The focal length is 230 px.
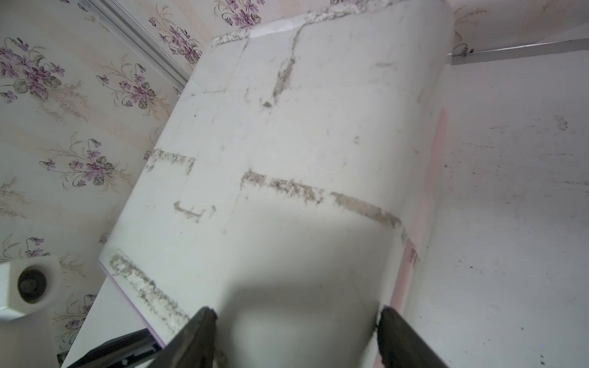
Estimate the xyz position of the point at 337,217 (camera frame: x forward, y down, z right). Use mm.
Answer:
(91, 12, 17)

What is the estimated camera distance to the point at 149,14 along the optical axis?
0.531m

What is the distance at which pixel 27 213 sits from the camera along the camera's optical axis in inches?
18.82

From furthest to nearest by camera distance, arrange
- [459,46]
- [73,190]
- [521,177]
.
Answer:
[73,190]
[459,46]
[521,177]

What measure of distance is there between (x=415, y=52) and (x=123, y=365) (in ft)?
0.777

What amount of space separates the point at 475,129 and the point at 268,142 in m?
0.302

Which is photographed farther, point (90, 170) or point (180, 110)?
point (90, 170)

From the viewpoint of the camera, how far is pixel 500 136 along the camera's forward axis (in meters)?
0.281

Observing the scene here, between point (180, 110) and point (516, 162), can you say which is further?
point (516, 162)

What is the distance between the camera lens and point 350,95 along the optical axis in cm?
11.0

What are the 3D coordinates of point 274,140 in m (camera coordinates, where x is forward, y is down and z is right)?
(0.122, -0.021, -0.011)

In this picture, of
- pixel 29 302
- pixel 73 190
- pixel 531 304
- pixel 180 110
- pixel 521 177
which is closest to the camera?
pixel 29 302

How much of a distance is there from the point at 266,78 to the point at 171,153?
0.292 feet

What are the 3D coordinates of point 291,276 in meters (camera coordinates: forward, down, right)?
(0.088, 0.033, -0.001)

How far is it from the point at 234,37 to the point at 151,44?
0.564 m

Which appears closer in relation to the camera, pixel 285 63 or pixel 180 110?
pixel 285 63

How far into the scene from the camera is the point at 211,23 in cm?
49.3

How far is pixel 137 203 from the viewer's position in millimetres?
169

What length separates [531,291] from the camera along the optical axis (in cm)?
21.9

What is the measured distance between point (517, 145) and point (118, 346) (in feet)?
1.361

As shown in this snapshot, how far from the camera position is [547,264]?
221mm

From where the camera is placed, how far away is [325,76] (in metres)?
0.121

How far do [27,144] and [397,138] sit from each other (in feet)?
2.293
